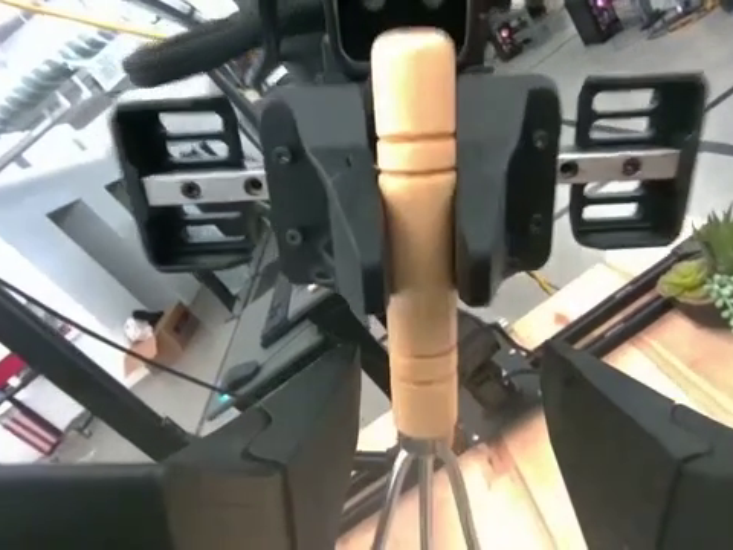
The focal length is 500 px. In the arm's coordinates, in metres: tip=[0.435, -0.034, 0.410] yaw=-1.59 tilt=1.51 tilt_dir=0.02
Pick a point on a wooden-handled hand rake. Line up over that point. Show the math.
Wooden-handled hand rake: at (414, 229)
Going straight down, the gripper lands at: (453, 362)
Error right in the picture ≈ 0.008 m (measured in the arm's xy plane; from this camera angle, the point appears left of the landing spot)
Error up in the picture ≈ 0.011 m
Picture right, in the arm's axes = (cos(yaw), sin(yaw)) = (cos(-1.59), sin(-1.59)) = (-0.019, -1.000)
Picture up, in the arm's axes = (-sin(yaw), cos(yaw)) = (1.000, -0.019)
Move = error right · picture right + error up · picture up = 0.008 · (-0.019, -1.000) + 0.011 · (1.000, -0.019) = (0.011, -0.008) m
Goal = tip + move = (0.435, -0.034) + (0.011, -0.008) = (0.446, -0.042) m
Length of the move = √(0.011² + (-0.008)²) = 0.014 m
Lined up before the move (within 0.02 m)? 0.014 < 0.02, so yes
